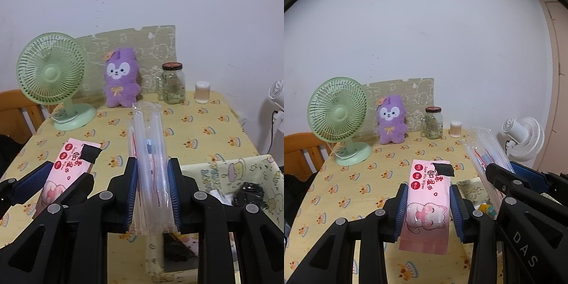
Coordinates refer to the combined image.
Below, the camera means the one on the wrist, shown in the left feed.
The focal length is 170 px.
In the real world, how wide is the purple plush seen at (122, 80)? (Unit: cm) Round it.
I'd say 12 centimetres.
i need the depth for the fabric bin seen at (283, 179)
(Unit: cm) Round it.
I'd say 18 centimetres.
